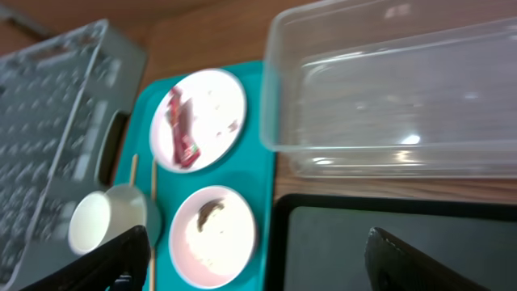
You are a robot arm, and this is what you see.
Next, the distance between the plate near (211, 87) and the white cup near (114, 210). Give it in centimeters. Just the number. 24.6
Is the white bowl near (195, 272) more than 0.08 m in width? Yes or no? yes
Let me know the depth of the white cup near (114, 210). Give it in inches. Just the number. 13.4
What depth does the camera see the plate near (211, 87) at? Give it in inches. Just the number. 18.1
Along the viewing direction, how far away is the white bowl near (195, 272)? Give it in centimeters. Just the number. 32.5
